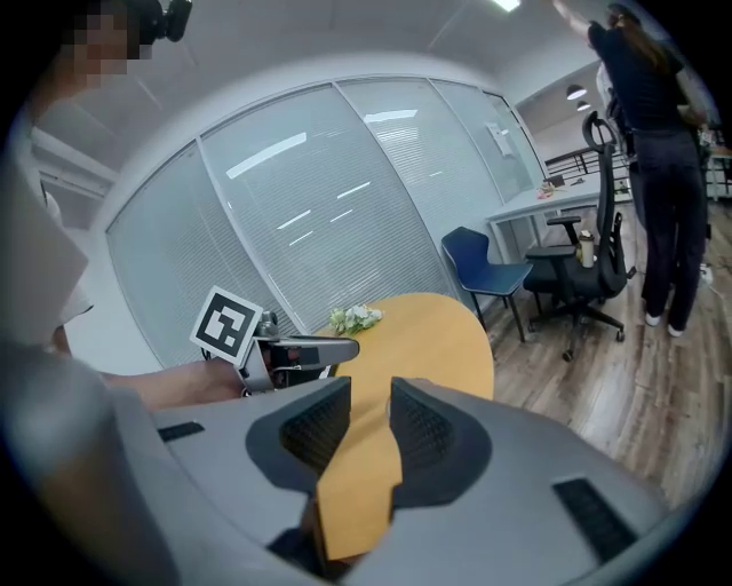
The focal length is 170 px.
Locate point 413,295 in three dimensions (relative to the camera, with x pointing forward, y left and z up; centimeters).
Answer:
(75.7, -19.7, -0.8)

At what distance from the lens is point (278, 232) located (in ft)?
3.056

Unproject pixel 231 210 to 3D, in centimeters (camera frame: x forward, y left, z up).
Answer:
(82.9, 84.3, 51.5)

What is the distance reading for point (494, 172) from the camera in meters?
1.364

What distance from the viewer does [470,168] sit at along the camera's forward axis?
126.5cm

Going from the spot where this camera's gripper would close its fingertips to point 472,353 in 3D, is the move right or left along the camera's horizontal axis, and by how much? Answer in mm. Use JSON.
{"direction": "right", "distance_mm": 222}

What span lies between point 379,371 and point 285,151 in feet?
4.395

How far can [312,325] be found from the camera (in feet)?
3.447

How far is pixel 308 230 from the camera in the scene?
980 millimetres

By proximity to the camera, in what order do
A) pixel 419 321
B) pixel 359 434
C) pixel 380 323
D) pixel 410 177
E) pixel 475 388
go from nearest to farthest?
pixel 475 388 → pixel 359 434 → pixel 419 321 → pixel 380 323 → pixel 410 177

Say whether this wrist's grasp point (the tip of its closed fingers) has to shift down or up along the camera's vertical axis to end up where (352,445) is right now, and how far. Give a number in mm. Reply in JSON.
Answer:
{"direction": "down", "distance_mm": 232}

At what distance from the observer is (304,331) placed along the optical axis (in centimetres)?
102.9

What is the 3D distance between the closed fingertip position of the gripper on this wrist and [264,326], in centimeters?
13.5

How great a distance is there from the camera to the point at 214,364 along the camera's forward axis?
149 mm

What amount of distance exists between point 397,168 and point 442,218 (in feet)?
1.639

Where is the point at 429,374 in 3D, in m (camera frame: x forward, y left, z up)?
(0.335, -0.127, -0.171)

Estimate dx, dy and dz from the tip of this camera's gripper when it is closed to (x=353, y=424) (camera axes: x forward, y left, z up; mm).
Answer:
(205, 25, -220)

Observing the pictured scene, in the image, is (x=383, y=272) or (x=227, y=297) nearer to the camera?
(x=227, y=297)

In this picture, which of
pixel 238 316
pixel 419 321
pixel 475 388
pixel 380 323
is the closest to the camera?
pixel 238 316

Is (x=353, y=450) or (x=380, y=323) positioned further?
(x=380, y=323)

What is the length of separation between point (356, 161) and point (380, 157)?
18.8 cm

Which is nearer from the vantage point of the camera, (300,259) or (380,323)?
(380,323)

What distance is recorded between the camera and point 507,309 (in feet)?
4.260

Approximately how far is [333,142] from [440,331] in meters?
1.315

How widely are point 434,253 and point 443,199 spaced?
0.454 meters

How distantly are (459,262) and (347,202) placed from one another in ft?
2.907

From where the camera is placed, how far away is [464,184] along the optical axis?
1.258 m
